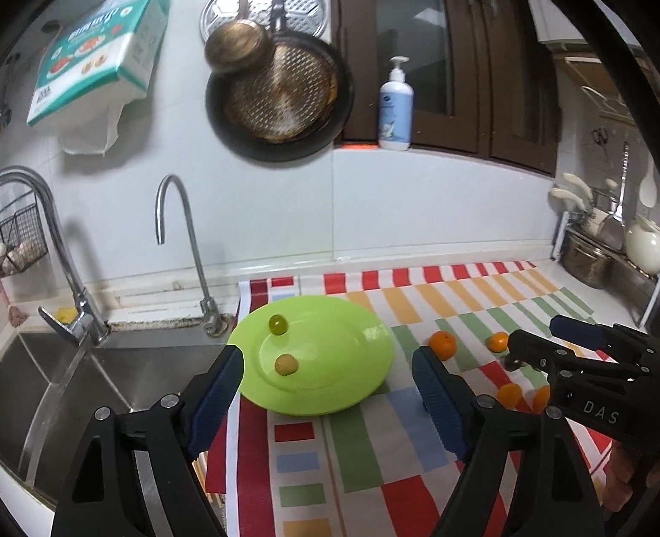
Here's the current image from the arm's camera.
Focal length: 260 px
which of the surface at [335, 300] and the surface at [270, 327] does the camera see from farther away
the surface at [335, 300]
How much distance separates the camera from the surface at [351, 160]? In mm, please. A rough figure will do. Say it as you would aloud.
four hundred fourteen millimetres
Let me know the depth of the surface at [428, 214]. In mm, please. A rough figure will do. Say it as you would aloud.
four hundred eighty-eight millimetres
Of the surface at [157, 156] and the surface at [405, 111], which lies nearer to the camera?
the surface at [157, 156]
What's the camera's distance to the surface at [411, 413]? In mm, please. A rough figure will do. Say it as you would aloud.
two hundred forty-six millimetres
